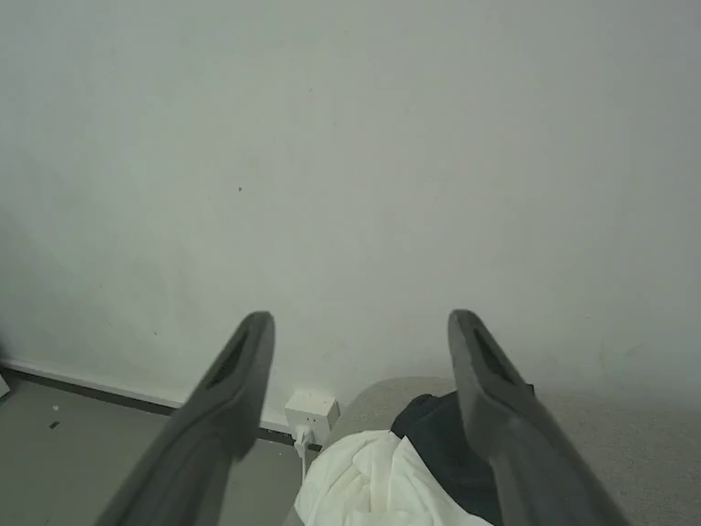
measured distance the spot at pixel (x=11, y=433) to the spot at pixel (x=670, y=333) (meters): 1.406
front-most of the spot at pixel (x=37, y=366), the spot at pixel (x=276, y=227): spot at pixel (x=276, y=227)
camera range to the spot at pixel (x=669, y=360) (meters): 0.548
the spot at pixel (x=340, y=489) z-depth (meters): 0.392
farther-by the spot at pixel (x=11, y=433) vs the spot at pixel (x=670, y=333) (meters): 0.599
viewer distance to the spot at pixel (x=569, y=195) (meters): 0.494
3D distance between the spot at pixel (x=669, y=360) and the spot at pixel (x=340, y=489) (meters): 0.449
